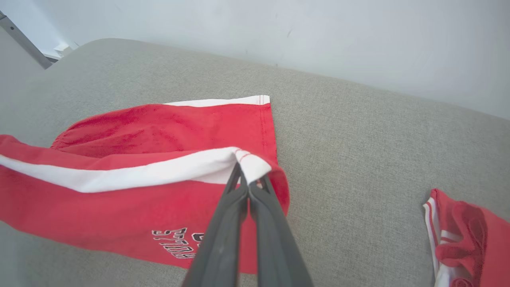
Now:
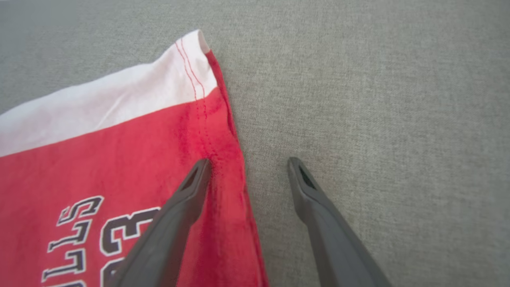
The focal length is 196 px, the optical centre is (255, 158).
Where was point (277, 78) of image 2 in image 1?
[292, 111]
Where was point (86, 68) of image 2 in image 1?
[207, 89]
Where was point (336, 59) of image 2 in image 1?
[316, 109]
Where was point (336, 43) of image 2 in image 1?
[318, 104]
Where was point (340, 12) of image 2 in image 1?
[322, 94]
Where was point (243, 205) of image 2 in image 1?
[272, 147]
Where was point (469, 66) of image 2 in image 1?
[367, 121]
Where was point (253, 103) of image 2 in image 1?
[281, 117]
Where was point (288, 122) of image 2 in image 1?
[294, 125]
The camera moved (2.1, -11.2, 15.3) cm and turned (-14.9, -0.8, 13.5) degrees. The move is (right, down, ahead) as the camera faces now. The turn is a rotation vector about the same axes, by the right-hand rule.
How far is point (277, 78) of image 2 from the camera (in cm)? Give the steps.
Match in image 1: (292, 111)
Lens distortion: small
Corrected for the turn = (292, 111) rotated by (14.9, 0.8, -13.5) degrees = (279, 43)
Shift in y = 43 - 78 = -35 px
Pixels from centre = 43 - 158 = -115 px
Depth = (focal length · move down - pixels from centre · move ahead) / shift = (196 · (-11.2) - (-115) · 15.3) / (-35) = (-2195.2 - (-1759.5)) / (-35) = -435.7 / (-35) = 12.4 cm
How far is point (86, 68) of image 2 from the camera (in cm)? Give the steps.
Match in image 1: (207, 89)
Lens distortion: too large to triangulate
Estimated depth ≈ 15.5 cm
